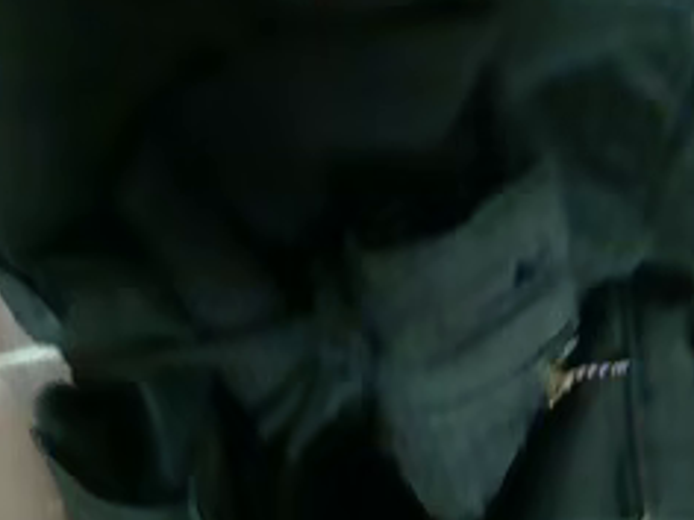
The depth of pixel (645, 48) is 21 cm.
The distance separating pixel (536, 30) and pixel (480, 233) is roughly 5 cm.
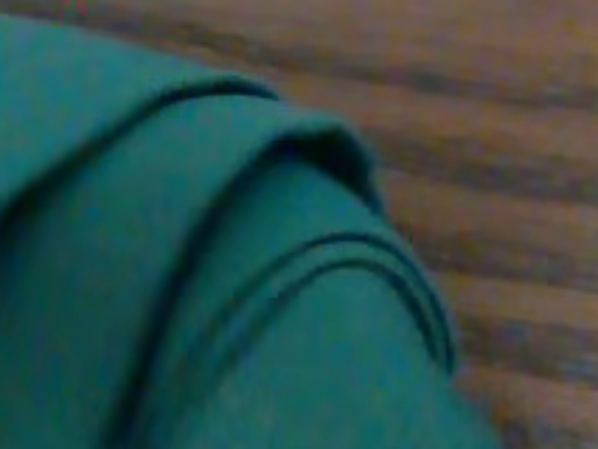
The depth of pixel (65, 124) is 9 cm.
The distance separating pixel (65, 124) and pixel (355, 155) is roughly 3 cm.
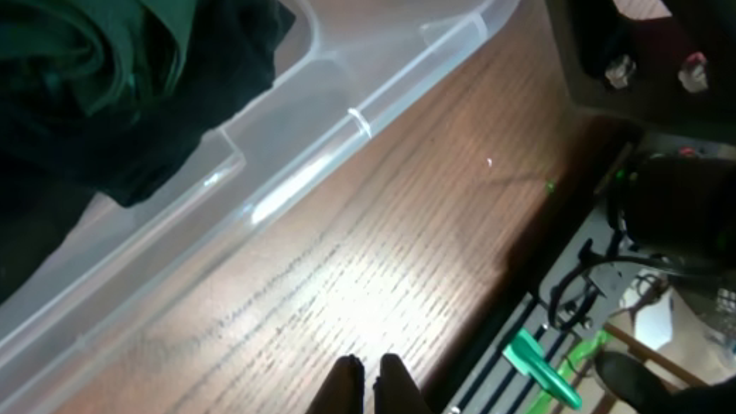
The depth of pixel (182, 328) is 23 cm.
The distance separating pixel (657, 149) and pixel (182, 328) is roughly 31 cm.
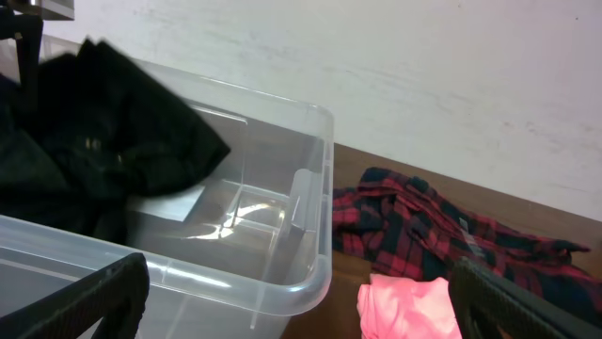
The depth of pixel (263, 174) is 41 cm.
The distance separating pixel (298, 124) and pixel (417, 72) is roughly 30 cm.
